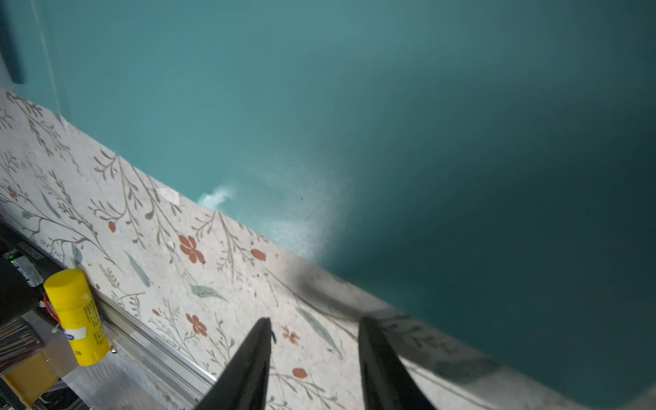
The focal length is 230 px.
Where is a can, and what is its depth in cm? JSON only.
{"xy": [67, 286], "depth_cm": 20.5}
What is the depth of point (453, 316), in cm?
7.6
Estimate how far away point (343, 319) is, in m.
0.098
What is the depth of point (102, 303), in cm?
23.3
